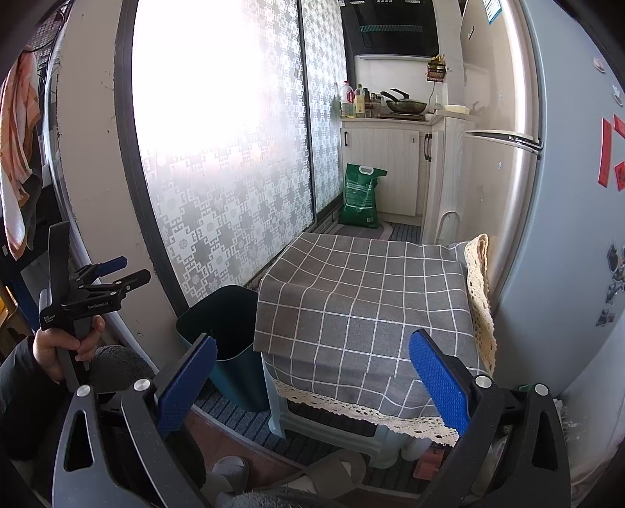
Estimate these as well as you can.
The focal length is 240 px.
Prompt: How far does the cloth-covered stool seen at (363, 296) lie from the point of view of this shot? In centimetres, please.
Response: Looks like 31.8 cm.

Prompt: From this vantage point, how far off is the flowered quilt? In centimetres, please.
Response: I can't spot any flowered quilt.

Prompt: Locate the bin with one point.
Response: (231, 335)

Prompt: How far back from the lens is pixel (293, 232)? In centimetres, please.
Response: About 116.5 cm.

